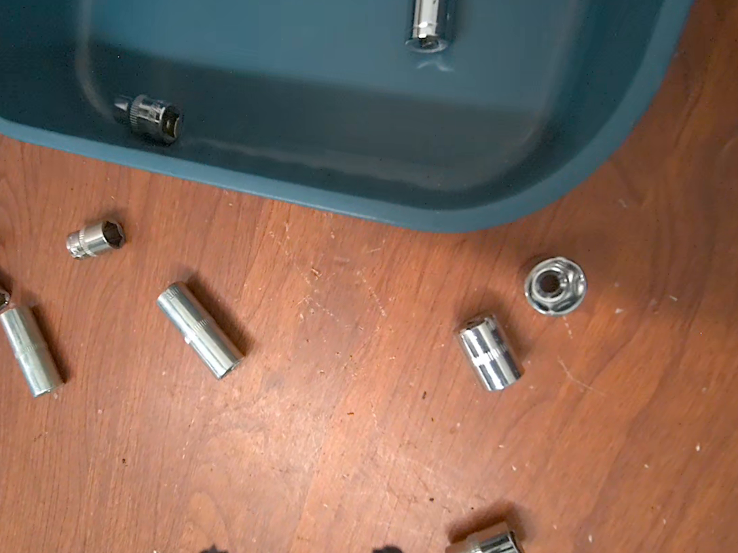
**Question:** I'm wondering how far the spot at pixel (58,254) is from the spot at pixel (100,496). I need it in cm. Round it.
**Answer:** Approximately 13 centimetres.

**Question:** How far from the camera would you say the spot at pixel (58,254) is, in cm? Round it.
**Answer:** Approximately 23 centimetres.

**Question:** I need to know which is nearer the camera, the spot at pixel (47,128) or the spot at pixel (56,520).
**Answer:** The spot at pixel (47,128).

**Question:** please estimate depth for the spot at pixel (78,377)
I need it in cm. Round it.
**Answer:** Approximately 23 centimetres.

